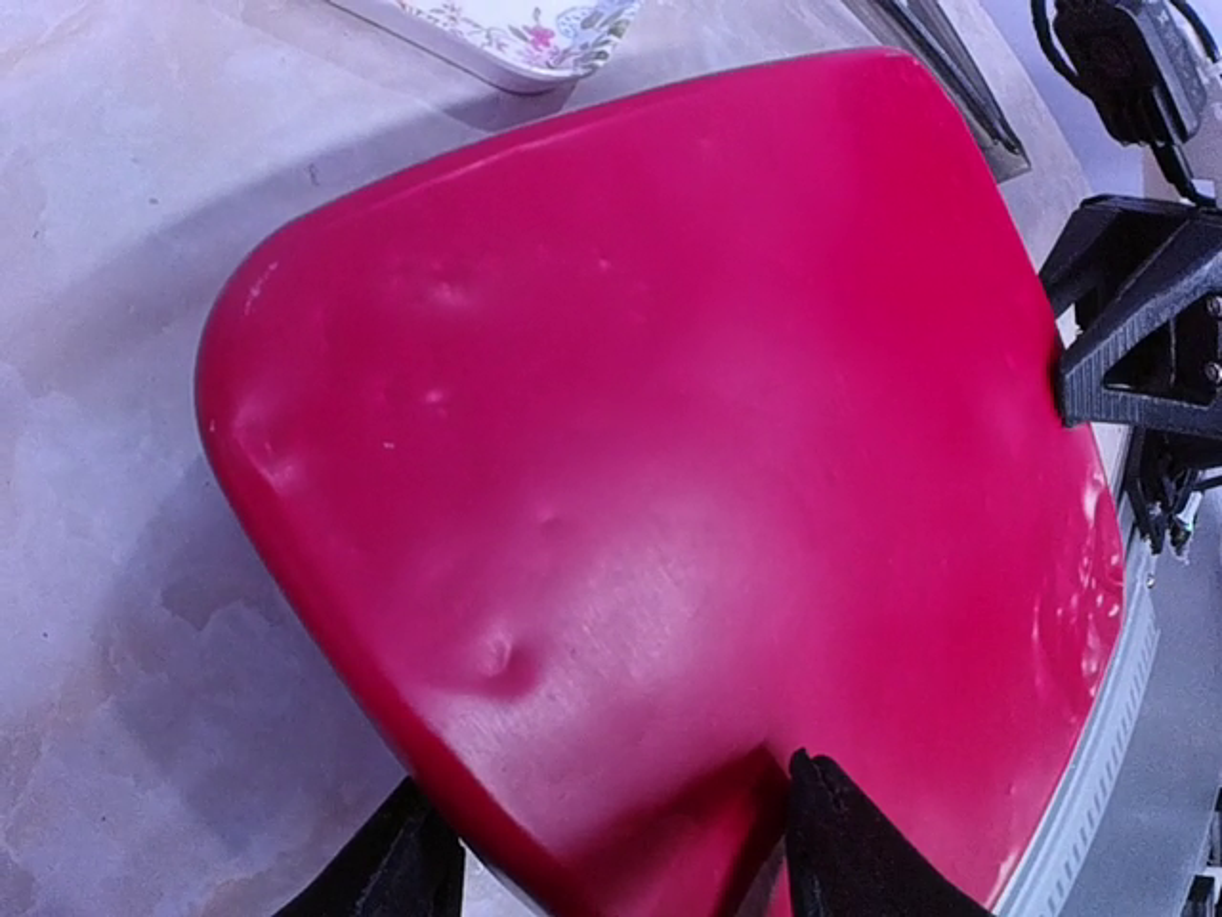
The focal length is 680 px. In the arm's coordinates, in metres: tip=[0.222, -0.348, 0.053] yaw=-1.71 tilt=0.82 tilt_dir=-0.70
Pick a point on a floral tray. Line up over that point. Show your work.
Floral tray: pixel (527, 46)
Spot straight below the gripper: (621, 793)
Gap right in the picture ≈ -0.003 m
Gap up in the picture ≈ 0.178 m
Picture right, in the arm's axes = (cos(yaw), sin(yaw)) = (cos(-1.71), sin(-1.71)) = (-0.139, -0.990)
Picture up, in the arm's axes = (-sin(yaw), cos(yaw)) = (0.990, -0.139)
Move = gap right * picture right + gap up * picture up = -0.003 * (-0.139, -0.990) + 0.178 * (0.990, -0.139) = (0.177, -0.022) m
Target = tip + move = (0.222, -0.348) + (0.177, -0.022) = (0.399, -0.370) m
Length of the move = sqrt(0.177^2 + (-0.022)^2) = 0.178 m
Lined up already (within 0.02 m)? 0.178 >= 0.02, so no
